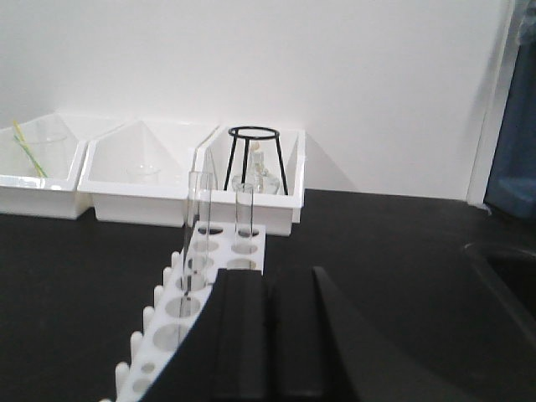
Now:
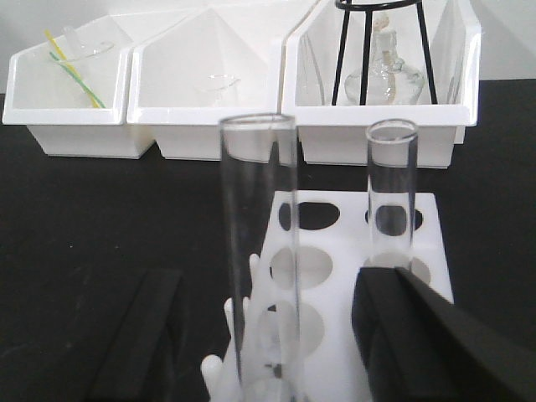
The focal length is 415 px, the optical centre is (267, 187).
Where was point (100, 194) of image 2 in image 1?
[47, 240]
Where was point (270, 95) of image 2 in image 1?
[183, 182]
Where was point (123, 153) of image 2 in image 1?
[64, 214]
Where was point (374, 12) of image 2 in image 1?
[251, 140]
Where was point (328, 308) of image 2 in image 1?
[215, 259]
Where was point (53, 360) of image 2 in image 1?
[31, 328]
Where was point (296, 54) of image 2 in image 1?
[203, 158]
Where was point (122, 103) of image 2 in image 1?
[76, 176]
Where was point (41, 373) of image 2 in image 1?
[24, 334]
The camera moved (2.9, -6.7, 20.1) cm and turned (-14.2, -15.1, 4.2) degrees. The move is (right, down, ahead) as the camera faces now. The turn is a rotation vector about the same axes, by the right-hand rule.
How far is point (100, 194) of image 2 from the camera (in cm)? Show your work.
Match in image 1: (47, 240)
Lens distortion: small
Corrected for the turn = (47, 240) rotated by (14.2, 15.1, -4.2) degrees = (174, 147)
Disparity in x = 174 - 100 = 74 px
Pixels from centre = 174 - 267 = -93 px
Depth = (focal length · move right - pixels from centre · move ahead) / disparity = (415 · 2.9 - (-93) · 20.1) / 74 = (1203.5 - (-1869.3)) / 74 = 3072.8 / 74 = 41.5 cm
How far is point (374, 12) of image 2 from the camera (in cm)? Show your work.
Match in image 1: (251, 140)
Lens distortion: small
Corrected for the turn = (251, 140) rotated by (14.2, 15.1, -4.2) degrees = (357, 25)
Disparity in x = 357 - 374 = -17 px
Pixels from centre = 357 - 267 = 90 px
Depth = (focal length · move right - pixels from centre · move ahead) / disparity = (415 · 2.9 - 90 · 20.1) / (-17) = (1203.5 - 1809) / (-17) = -605.5 / (-17) = 35.6 cm
